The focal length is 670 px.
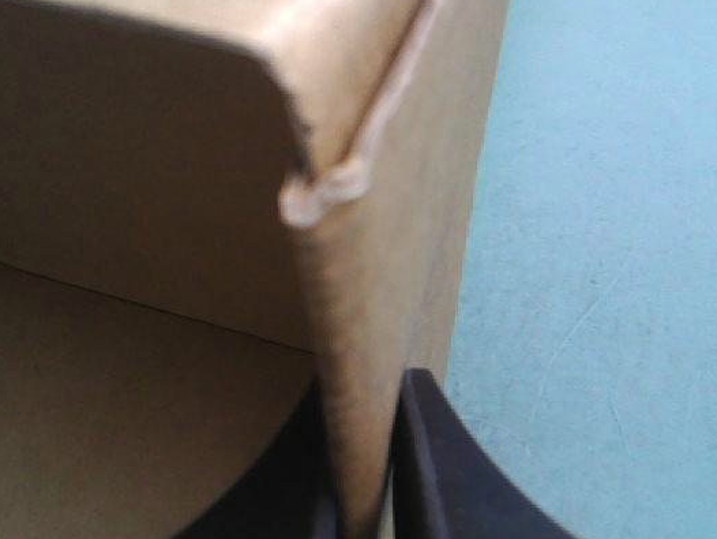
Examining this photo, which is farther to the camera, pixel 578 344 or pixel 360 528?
pixel 578 344

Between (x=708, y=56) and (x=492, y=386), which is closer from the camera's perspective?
(x=492, y=386)

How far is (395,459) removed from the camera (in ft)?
0.335

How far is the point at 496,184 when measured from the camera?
0.304 meters

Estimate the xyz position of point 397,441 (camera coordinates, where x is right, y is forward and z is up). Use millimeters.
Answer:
(6, 102, -25)

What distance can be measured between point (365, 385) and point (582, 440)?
0.176 meters

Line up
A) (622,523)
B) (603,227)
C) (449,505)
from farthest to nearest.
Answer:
(603,227), (622,523), (449,505)

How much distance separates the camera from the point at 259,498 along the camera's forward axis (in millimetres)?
79

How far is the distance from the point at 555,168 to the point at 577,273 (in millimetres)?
59

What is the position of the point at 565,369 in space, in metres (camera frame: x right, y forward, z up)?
(0.076, 0.250, -0.036)

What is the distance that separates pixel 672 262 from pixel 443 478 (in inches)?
8.88

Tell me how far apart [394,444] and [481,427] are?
0.462 ft

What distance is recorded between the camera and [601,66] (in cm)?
34.7

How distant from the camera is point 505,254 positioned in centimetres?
28.2

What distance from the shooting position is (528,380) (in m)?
0.248

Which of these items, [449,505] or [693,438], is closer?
[449,505]

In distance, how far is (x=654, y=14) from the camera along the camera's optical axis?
370mm

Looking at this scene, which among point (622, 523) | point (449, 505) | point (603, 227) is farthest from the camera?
point (603, 227)

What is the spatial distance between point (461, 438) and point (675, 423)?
17.4 cm

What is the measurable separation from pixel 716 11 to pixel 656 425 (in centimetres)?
25.6

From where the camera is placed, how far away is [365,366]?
0.264 feet

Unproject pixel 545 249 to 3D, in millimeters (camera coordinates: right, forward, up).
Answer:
(79, 282, 9)

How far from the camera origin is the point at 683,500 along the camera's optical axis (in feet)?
0.726
